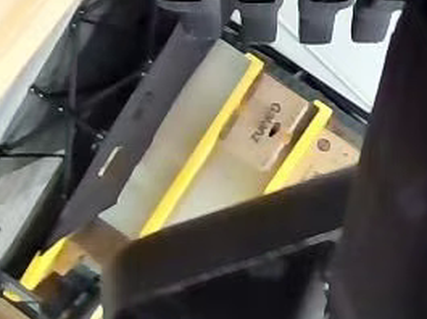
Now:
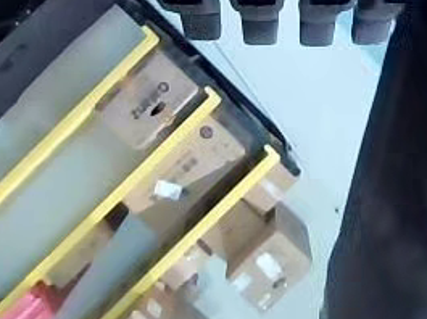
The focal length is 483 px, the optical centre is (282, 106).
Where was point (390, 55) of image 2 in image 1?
on the gripper
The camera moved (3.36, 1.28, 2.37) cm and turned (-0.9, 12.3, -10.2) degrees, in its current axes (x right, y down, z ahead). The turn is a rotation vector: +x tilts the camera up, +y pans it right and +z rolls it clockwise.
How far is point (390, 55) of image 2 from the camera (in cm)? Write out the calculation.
Match in image 1: it moves with the camera, so can't triangulate
Depth ≈ 6.5 cm
